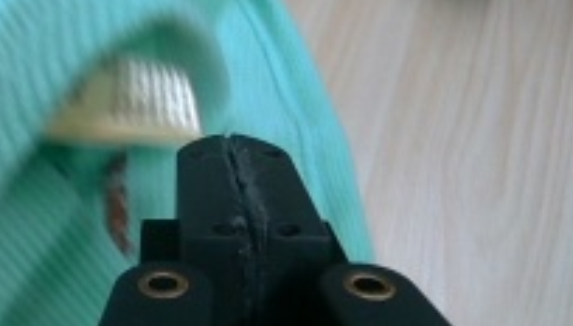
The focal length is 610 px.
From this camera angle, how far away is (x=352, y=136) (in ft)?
0.626

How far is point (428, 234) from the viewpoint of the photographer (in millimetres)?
182

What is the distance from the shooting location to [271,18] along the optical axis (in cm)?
18.8

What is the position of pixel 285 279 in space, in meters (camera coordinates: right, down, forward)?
(0.000, 0.015, 0.078)

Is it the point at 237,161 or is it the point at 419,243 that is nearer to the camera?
the point at 237,161

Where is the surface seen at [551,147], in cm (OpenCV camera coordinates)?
(8.3, -0.5, 21.4)

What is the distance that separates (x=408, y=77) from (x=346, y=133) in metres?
0.035

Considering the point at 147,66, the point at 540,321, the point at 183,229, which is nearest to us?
the point at 183,229

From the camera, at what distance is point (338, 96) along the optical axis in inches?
7.74

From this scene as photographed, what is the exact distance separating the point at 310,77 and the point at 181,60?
8.2cm

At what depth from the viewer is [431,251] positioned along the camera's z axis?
0.589ft

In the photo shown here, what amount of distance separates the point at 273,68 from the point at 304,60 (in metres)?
0.011

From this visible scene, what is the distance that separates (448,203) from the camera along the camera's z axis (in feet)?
0.622

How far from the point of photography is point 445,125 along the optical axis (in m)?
0.205

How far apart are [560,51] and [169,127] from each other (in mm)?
185

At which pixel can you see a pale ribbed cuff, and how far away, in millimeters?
(130, 102), 98 millimeters

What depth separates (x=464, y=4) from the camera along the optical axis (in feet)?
0.781

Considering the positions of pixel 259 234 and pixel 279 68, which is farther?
pixel 279 68
